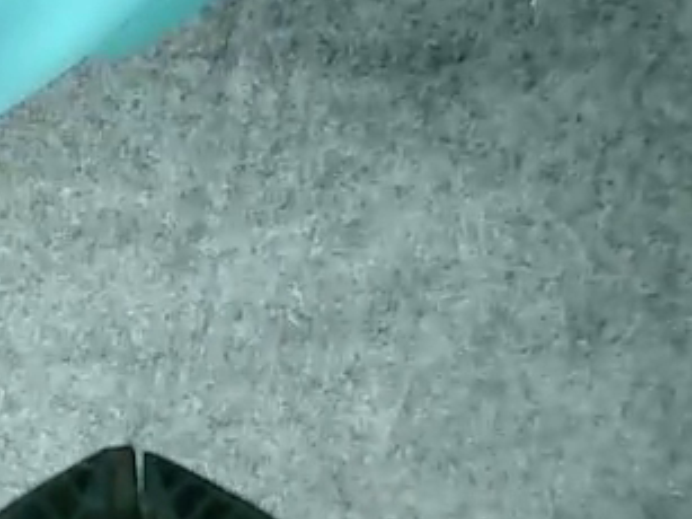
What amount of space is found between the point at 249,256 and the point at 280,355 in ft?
0.076

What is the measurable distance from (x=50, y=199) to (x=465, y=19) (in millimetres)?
90

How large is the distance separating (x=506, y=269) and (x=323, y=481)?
0.061 metres

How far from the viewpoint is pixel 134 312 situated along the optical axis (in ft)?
0.700

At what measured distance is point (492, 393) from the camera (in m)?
0.227

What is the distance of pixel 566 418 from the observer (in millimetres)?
230

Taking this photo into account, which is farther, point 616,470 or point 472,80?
point 616,470

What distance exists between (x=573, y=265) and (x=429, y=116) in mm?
44

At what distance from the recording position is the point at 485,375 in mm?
226

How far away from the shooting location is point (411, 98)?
0.209 meters

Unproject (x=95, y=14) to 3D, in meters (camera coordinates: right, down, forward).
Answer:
(-0.042, -0.042, 0.170)

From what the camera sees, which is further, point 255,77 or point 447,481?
point 447,481

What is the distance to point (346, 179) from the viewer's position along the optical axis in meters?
0.211

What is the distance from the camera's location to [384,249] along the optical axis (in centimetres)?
21.6

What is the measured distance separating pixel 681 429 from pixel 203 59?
0.130m

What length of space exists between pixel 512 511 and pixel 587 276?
55mm

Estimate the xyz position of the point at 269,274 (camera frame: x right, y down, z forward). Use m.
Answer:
(-0.016, 0.003, 0.214)

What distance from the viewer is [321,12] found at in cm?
20.2

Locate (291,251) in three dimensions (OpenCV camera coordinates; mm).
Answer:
(-11, -2, 214)

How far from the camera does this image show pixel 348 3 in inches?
7.97

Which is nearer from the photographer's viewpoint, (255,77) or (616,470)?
(255,77)
